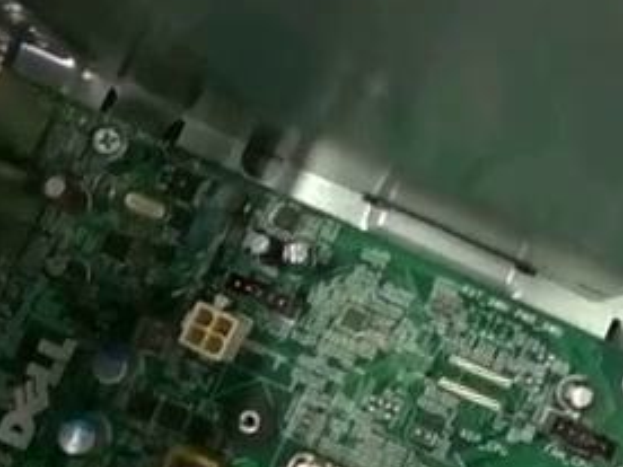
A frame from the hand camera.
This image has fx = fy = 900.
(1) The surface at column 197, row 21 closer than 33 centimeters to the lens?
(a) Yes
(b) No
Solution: (a) Yes
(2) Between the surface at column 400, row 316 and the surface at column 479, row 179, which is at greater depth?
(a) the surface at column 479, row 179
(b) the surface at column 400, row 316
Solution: (b) the surface at column 400, row 316
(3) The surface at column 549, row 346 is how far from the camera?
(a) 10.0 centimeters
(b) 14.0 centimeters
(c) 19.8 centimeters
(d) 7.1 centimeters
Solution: (c) 19.8 centimeters
